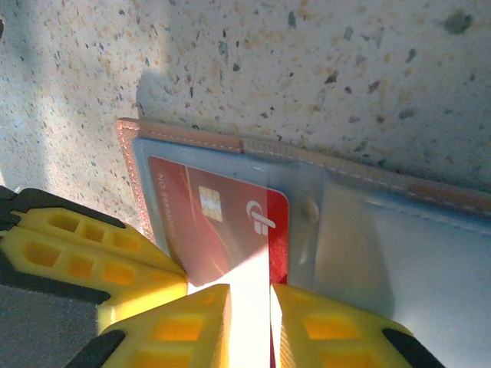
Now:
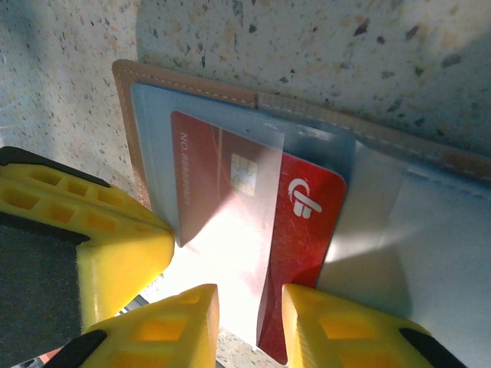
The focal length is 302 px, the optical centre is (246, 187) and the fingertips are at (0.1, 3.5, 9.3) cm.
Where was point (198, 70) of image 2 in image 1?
[186, 98]
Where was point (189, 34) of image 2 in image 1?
[178, 66]
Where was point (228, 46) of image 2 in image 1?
[214, 80]
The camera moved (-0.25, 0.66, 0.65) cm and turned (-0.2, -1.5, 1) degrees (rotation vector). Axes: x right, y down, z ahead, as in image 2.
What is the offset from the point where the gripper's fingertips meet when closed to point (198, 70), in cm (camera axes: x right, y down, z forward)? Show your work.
Same point in image 1: (186, 98)
Lens distortion: small
Corrected for the turn = (186, 98) rotated by (0.2, 1.5, -1) degrees = (193, 98)
Disparity in y = 98 - 70 = 28 px
Pixels from centre = 98 - 187 = -89 px
Depth = (focal length × move down - pixels from centre × move ahead) / disparity = (302 × 0.66 - (-89) × 0.65) / 28 = (199.32 - (-57.85)) / 28 = 257.17 / 28 = 9.2 cm
Right of the camera = (x - centre x) × depth / focal length = (198 - 246) × 9.2 / 302 = -1.5 cm
Down from the camera = (y - centre y) × depth / focal length = (70 - 187) × 9.2 / 302 = -3.6 cm
From the fingertips = (right, down, depth) - fingertips = (-1.5, -3.6, 9.2) - (0.1, 3.5, 9.3) = (-1.6, -7.1, -0.1) cm
Would closing now pinch that exact spot? no
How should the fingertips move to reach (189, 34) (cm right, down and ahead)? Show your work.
Same point in image 1: (178, 66)
Lens distortion: small
Corrected for the turn = (178, 66) rotated by (0.2, 1.5, -1) degrees = (184, 67)
Disparity in y = 67 - 34 = 33 px
Pixels from centre = 67 - 187 = -120 px
Depth = (focal length × move down - pixels from centre × move ahead) / disparity = (302 × 0.66 - (-120) × 0.65) / 33 = (199.32 - (-78)) / 33 = 277.32 / 33 = 8.4 cm
Right of the camera = (x - centre x) × depth / focal length = (189 - 246) × 8.4 / 302 = -1.6 cm
Down from the camera = (y - centre y) × depth / focal length = (34 - 187) × 8.4 / 302 = -4.3 cm
From the fingertips = (right, down, depth) - fingertips = (-1.6, -4.3, 8.4) - (0.1, 3.5, 9.3) = (-1.7, -7.8, -0.9) cm
Would closing now pinch that exact spot? no
